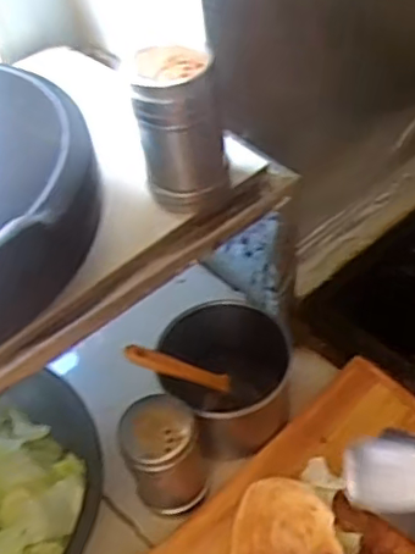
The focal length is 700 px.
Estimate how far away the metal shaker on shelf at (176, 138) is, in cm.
50.3
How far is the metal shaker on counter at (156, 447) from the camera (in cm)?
60.1
